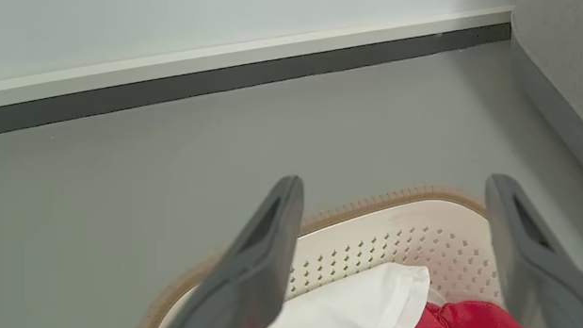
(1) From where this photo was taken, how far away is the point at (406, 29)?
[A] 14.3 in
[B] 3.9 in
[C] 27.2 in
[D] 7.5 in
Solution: [C] 27.2 in
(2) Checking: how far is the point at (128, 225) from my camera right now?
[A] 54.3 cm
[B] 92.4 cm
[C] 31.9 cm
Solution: [A] 54.3 cm
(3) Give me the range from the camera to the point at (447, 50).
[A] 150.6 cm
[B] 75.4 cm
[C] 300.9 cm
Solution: [B] 75.4 cm
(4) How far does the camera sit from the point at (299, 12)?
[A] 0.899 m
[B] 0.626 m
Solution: [B] 0.626 m
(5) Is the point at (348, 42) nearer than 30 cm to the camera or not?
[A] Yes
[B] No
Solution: [B] No
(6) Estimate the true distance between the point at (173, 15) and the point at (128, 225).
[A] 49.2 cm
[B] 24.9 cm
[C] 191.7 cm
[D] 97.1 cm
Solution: [B] 24.9 cm
